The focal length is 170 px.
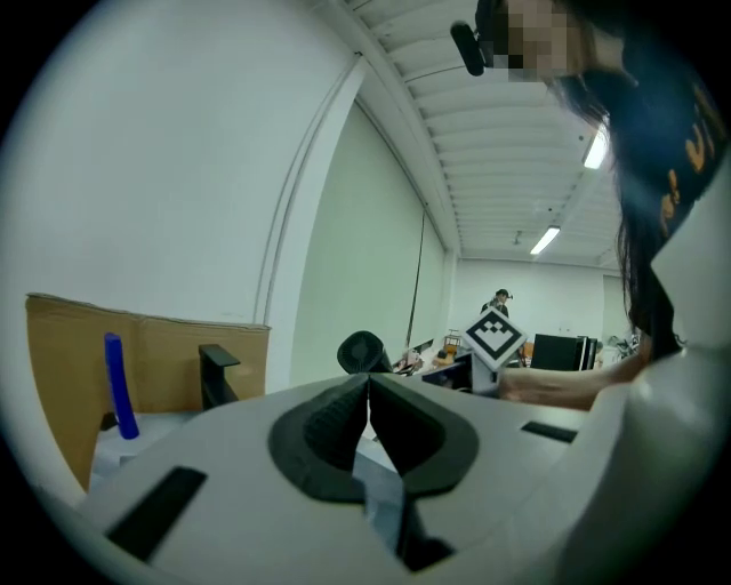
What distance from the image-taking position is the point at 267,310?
43.2cm

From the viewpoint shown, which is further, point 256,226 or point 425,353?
point 425,353

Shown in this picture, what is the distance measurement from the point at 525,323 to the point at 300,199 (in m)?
4.487

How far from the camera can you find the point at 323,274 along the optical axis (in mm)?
854

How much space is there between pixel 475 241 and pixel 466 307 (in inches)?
59.26

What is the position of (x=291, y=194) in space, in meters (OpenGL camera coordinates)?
(-0.230, 0.298, -0.466)

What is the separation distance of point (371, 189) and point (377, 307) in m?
0.890

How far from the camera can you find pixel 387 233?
1377 mm

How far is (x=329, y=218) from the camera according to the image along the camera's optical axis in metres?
0.849

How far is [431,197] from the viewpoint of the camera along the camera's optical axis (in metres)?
2.039

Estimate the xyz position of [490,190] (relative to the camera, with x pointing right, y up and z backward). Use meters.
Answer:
(1.722, 1.410, -1.885)

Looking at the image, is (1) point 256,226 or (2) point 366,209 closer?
(1) point 256,226

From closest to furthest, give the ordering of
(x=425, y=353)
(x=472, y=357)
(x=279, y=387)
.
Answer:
(x=472, y=357)
(x=279, y=387)
(x=425, y=353)

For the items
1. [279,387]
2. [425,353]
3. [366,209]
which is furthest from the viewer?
[425,353]

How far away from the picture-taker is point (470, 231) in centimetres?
307.6

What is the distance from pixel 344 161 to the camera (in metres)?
0.879

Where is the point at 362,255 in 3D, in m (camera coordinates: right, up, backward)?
(-0.025, 0.238, -1.113)

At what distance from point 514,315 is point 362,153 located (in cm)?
410.9

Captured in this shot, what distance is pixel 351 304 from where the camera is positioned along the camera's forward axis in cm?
105.7

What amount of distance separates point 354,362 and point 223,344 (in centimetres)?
32.5

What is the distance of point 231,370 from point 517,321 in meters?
4.503

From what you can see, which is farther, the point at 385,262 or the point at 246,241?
the point at 385,262

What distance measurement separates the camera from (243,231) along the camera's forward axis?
376mm
